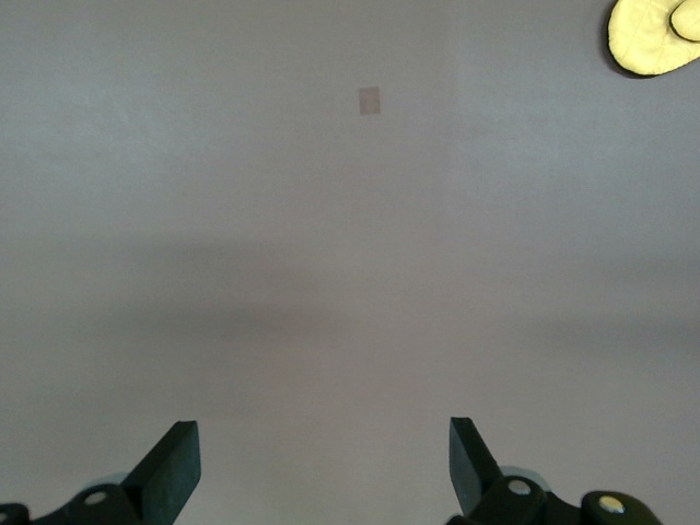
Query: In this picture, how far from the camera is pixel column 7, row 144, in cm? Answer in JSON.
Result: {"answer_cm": 52.1}
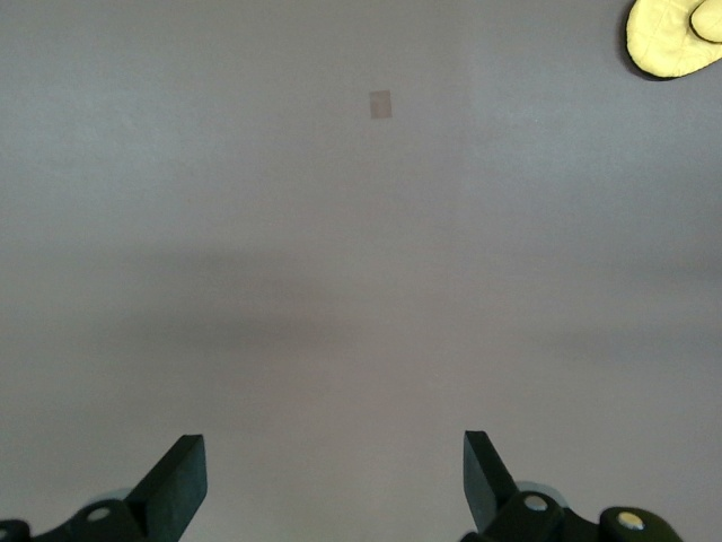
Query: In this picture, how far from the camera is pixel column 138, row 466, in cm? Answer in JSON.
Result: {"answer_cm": 60.3}
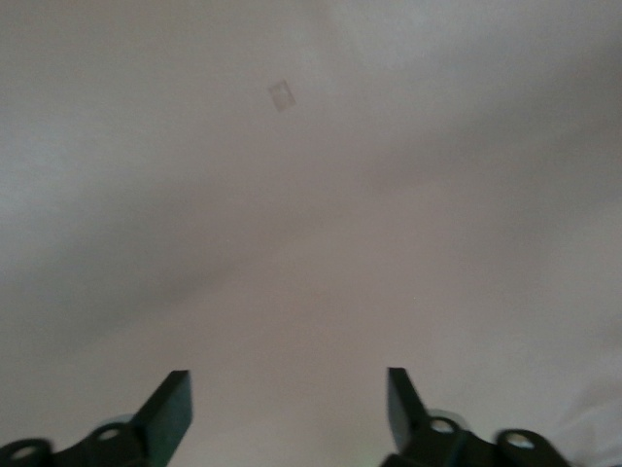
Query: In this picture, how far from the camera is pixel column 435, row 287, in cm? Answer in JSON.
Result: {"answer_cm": 55.0}
